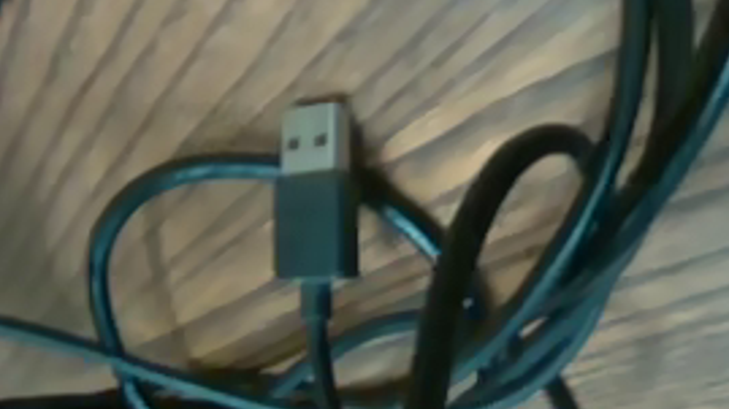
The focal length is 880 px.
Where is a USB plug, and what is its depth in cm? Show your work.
Location: (321, 190)
Endpoints: (317, 101), (317, 280)
Span in the image = 280 − 101 = 179 px
Real span ≈ 3.1 cm
Depth = focal length × real span / span in the image = 880 × 3.1 / 179 = 15.2 cm
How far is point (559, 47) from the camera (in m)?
0.126
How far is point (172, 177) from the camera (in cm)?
17.8
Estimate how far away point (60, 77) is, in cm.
18.1
